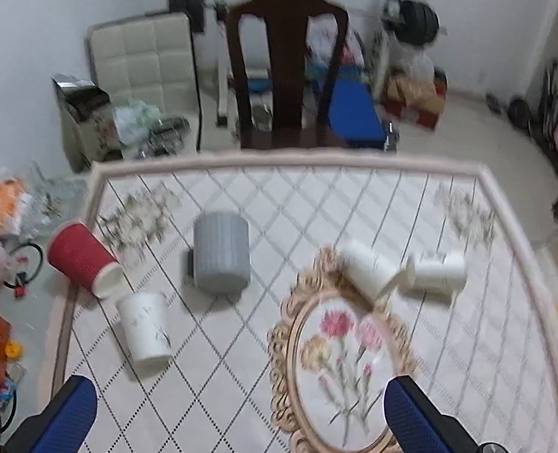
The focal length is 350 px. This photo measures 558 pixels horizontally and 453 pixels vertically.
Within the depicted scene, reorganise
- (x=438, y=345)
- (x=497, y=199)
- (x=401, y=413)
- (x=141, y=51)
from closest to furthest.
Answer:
1. (x=401, y=413)
2. (x=438, y=345)
3. (x=497, y=199)
4. (x=141, y=51)

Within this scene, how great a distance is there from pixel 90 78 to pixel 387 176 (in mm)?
1152

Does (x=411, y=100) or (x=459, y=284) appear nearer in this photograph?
(x=459, y=284)

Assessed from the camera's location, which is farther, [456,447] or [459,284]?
[459,284]

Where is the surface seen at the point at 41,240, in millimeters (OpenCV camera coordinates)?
(-448, 13, 554)

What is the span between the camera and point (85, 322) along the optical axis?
0.463 meters

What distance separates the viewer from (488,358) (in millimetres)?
473

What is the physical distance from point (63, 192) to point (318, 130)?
1008 mm

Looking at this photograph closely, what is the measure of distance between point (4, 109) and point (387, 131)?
1810mm

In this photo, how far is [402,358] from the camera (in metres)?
0.468

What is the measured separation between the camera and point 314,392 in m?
0.430

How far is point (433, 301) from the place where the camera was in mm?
532

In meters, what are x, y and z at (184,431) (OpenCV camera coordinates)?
(-0.118, 0.263, 0.382)

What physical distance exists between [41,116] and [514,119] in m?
3.206

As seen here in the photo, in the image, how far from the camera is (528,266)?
0.595 meters

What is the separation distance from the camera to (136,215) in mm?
598

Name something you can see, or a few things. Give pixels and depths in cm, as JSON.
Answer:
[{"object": "table", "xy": [213, 430], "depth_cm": 38.6}, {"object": "chair", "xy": [287, 65], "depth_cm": 115.1}, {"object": "red cup", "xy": [81, 259], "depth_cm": 45.5}]

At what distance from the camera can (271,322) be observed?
19.34 inches
